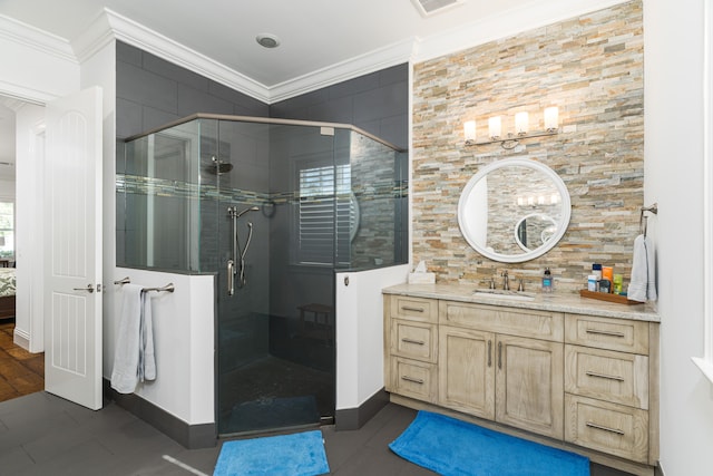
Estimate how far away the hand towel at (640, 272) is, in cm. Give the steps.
Edge pixels: (642, 233), (642, 302)
Actual size: about 37.7 cm
Size in pixels = 302 - 233 = 69 px
Focal length: about 340 px
Depth = focal length * actual size / size in pixels = 340 * 37.7 / 69 = 185.8 cm
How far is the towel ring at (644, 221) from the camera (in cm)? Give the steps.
Edge pixels: (656, 203), (640, 233)
Actual size: about 21.7 cm
Size in pixels = sqrt((656 - 640)^2 + (233 - 203)^2) = 34 px
Depth = focal length * actual size / size in pixels = 340 * 21.7 / 34 = 217.0 cm
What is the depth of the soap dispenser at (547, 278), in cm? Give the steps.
Edge pixels: (547, 267), (547, 291)
Actual size: about 17.1 cm
Size in pixels = 291 - 267 = 24 px
Depth = focal length * actual size / size in pixels = 340 * 17.1 / 24 = 242.3 cm
